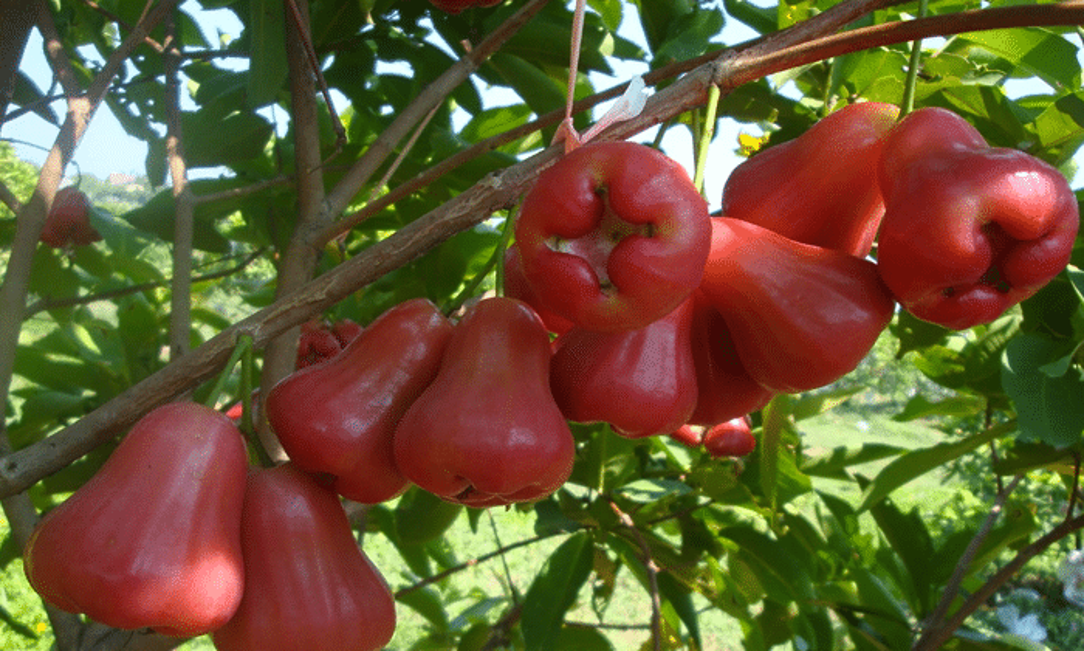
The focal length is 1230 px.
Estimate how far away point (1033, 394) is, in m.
0.433
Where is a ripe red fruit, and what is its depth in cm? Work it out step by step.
Location: (150, 527)
Endpoints: (85, 611), (231, 422)
Apparent size = √((231 − 85)² + (611 − 422)²) = 239 px
Actual size ≈ 6.2 cm
Distance = focal length × actual size / apparent size = 1230 × 6.2 / 239 = 31.9 cm
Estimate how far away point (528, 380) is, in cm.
32.9
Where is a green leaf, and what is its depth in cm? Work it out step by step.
Location: (925, 462)
Endpoints: (863, 493), (1015, 423)
Apparent size = √((1015 − 863)² + (493 − 423)²) = 167 px
Actual size ≈ 7.4 cm
Distance = focal length × actual size / apparent size = 1230 × 7.4 / 167 = 54.5 cm
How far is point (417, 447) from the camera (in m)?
0.322
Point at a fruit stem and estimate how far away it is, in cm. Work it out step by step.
Location: (250, 406)
Endpoints: (243, 335), (257, 465)
Apparent size = √((257 − 243)² + (465 − 335)²) = 131 px
Actual size ≈ 3.8 cm
Distance = focal length × actual size / apparent size = 1230 × 3.8 / 131 = 35.7 cm
